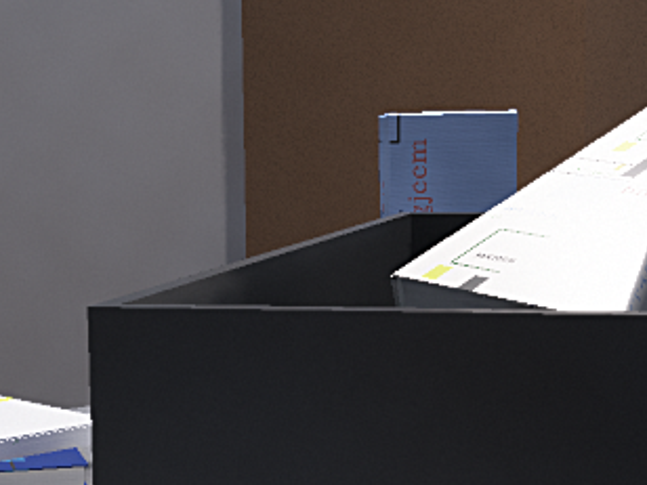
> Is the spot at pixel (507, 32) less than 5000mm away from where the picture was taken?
Yes.
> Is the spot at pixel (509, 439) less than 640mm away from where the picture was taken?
Yes.
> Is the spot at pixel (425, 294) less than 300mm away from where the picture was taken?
No.
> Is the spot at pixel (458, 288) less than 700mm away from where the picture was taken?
Yes.
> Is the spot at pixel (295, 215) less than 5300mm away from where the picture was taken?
Yes.
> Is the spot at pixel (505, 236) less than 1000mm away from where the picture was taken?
Yes.
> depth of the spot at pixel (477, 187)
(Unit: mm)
786mm.
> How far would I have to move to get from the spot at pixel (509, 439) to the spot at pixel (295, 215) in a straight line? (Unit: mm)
2528mm.
